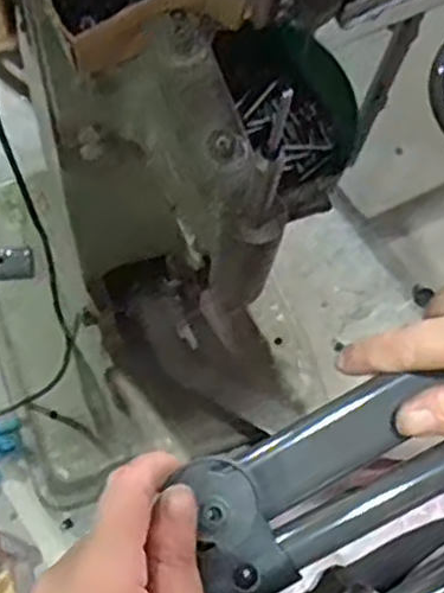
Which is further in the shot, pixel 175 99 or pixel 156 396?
pixel 156 396

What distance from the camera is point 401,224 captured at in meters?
1.59

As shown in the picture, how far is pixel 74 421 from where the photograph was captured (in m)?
1.24

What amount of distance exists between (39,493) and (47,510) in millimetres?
33

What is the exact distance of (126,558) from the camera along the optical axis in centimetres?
27.5

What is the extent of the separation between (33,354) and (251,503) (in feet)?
3.23

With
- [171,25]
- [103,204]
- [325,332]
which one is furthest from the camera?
[325,332]

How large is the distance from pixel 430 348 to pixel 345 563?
0.13 metres

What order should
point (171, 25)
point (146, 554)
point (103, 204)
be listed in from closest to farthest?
1. point (146, 554)
2. point (171, 25)
3. point (103, 204)

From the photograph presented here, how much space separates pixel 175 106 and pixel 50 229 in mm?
751

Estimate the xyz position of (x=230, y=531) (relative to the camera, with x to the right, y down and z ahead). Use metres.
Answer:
(0.003, 0.092, 0.315)

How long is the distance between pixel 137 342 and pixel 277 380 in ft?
0.78

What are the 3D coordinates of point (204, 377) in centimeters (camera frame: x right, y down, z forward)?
(-2.8, 13.1, 130.2)

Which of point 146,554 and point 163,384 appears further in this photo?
point 163,384

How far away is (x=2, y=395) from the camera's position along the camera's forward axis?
1.32 meters

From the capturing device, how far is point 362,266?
151.2 centimetres

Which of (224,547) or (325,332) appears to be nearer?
(224,547)

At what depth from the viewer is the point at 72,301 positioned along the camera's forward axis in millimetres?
1187

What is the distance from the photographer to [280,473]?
12.76 inches

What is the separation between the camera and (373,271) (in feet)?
4.95

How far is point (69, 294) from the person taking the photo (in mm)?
1194

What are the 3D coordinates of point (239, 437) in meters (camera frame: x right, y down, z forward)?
(0.029, 0.228, 1.314)

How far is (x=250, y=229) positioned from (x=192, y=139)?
0.09 metres
